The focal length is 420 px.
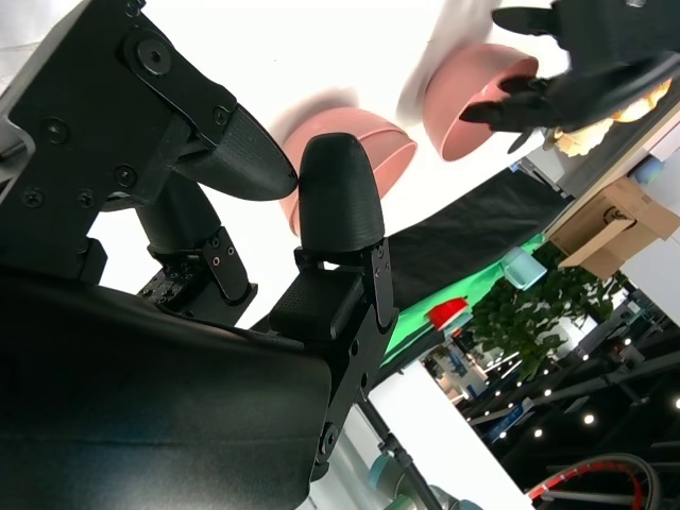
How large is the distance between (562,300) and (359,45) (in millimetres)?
3789

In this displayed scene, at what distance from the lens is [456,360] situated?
5148mm

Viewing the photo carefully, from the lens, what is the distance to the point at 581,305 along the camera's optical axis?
3579 mm

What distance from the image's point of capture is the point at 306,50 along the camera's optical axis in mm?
274

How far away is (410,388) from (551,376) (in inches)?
141.14

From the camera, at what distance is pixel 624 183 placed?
6.311 ft

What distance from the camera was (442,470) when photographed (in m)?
1.95

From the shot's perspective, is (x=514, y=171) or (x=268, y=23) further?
(x=514, y=171)

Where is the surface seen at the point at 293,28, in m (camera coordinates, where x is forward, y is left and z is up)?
(0.254, 0.030, 0.140)

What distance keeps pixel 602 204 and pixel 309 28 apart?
2000 millimetres

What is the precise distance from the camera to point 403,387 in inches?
81.38

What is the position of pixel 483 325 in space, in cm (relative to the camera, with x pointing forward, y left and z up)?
(357.0, -120.2, -58.0)

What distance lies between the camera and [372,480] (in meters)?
2.33

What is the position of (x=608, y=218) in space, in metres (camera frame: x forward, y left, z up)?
(1.855, -1.185, 0.176)

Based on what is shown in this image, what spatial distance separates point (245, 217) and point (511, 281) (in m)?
0.81

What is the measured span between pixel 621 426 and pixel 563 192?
14.334 ft

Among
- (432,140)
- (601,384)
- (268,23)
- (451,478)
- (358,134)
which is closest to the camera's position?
(268,23)

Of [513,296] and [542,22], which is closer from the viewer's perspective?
[542,22]

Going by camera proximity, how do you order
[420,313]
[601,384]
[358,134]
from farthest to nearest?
[601,384] > [420,313] > [358,134]

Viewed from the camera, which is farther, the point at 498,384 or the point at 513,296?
the point at 498,384

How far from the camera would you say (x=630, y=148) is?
165.5cm

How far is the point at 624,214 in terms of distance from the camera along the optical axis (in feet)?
6.02

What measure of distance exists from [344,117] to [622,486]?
4937mm
